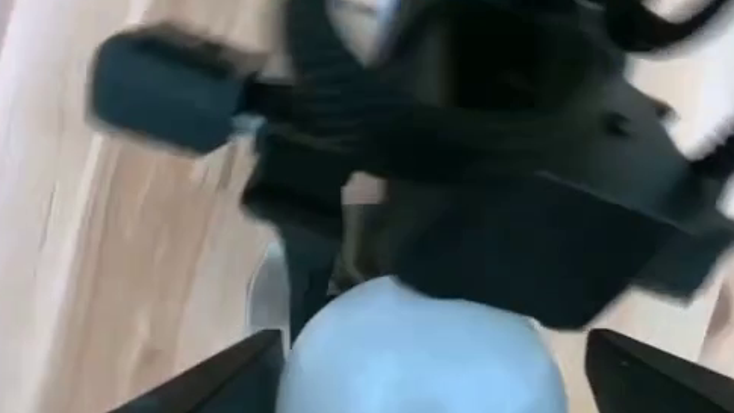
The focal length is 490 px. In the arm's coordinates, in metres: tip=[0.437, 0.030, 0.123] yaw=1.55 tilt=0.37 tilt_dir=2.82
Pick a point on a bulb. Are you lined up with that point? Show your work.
Bulb: pixel (424, 400)
Where the gripper would land: (441, 345)
Offset right in the picture ≈ -0.008 m
Offset up in the picture ≈ -0.005 m
Picture right, in the arm's axes = (cos(yaw), sin(yaw)) = (cos(1.55), sin(1.55)) = (0.021, 1.000)
Picture up, in the arm's axes = (-sin(yaw), cos(yaw)) = (-1.000, 0.021)
Move = offset right × picture right + offset up × picture up = -0.008 × (0.021, 1.000) + (-0.005) × (-1.000, 0.021) = (0.005, -0.008) m
Target = tip + move = (0.437, 0.030) + (0.005, -0.008) = (0.442, 0.022) m
Distance to move = √(0.005² + (-0.008)²) = 0.009 m
Lined up (within 0.02 m)? 0.009 < 0.02, so yes
